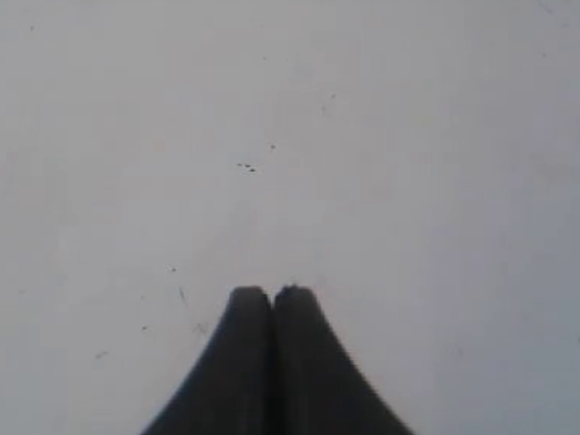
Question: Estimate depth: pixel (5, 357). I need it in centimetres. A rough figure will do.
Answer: 26 cm

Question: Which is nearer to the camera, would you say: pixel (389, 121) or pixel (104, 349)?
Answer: pixel (104, 349)

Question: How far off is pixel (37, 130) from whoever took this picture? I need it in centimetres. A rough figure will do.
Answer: 34 cm

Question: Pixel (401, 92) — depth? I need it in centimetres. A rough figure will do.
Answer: 35 cm

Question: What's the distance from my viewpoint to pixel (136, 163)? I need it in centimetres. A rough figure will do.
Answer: 32 cm

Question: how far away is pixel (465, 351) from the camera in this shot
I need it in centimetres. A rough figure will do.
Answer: 25 cm

